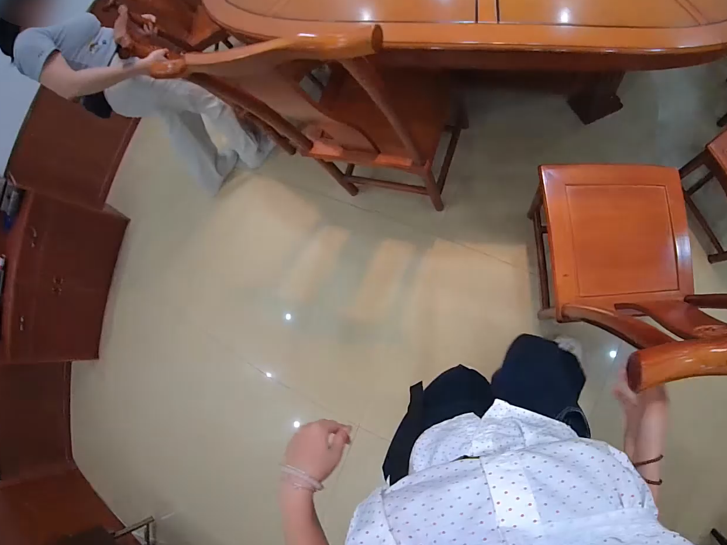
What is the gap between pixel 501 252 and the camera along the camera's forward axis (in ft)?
4.179

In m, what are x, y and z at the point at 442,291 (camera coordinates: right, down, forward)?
(0.285, 0.068, 1.275)

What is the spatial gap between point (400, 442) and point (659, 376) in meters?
0.429

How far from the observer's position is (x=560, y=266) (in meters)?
0.780

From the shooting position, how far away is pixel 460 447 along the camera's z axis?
15.18 inches

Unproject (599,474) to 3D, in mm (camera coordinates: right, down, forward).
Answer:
(162, 146, 185)

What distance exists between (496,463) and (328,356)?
3.848 ft

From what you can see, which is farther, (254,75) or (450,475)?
(254,75)

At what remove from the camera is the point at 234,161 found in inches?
65.57

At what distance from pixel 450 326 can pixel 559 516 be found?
1.080 metres

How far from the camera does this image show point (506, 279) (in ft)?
4.018

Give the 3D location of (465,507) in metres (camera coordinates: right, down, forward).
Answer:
(0.063, 0.161, 0.200)

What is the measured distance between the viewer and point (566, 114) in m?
1.190

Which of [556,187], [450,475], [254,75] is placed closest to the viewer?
[450,475]

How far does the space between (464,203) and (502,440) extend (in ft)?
3.700

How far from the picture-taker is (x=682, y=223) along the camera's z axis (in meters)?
0.678

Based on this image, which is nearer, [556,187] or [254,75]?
[254,75]

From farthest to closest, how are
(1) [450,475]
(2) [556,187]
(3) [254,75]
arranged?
(2) [556,187]
(3) [254,75]
(1) [450,475]

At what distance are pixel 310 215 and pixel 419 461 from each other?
1.249 m

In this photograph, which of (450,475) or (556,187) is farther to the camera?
(556,187)

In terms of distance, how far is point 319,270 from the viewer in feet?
4.734

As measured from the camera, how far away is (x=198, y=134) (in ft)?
4.649

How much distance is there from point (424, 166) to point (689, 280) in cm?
80.5
